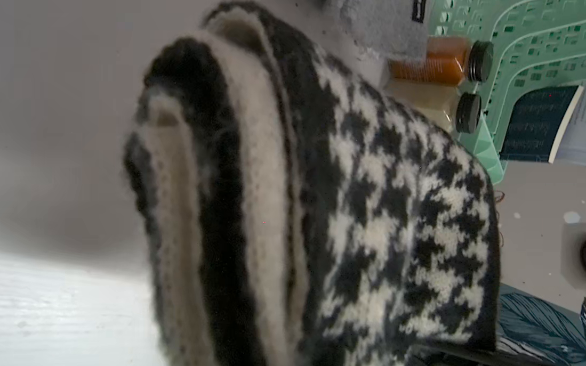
From this vantage point, how far off is point 467,175? (Unit: mm)
Roughly 173 millimeters
Is it the case that point 8,211 is closer to the camera than point 107,287? Answer yes or no.
Yes
Estimate, in the real 3D scene, the distance from point 467,175 to point 467,273. (Unit: mm)
Roughly 42 millimeters
